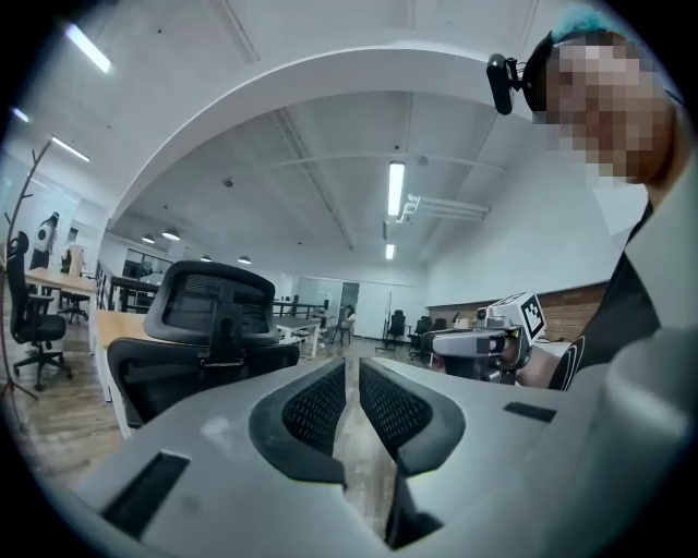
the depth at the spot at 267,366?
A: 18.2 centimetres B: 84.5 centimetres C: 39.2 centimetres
C
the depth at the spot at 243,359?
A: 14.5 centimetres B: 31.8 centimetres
B
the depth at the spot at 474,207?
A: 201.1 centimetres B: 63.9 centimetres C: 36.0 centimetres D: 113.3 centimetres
A
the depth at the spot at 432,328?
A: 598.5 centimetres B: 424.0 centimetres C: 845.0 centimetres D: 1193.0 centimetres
B
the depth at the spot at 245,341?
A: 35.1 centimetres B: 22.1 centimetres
A
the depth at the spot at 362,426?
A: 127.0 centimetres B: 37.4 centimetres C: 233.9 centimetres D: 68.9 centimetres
A
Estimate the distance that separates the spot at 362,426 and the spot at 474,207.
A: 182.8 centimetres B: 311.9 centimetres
B
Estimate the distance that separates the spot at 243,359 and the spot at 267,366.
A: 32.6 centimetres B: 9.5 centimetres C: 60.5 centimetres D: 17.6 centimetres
B
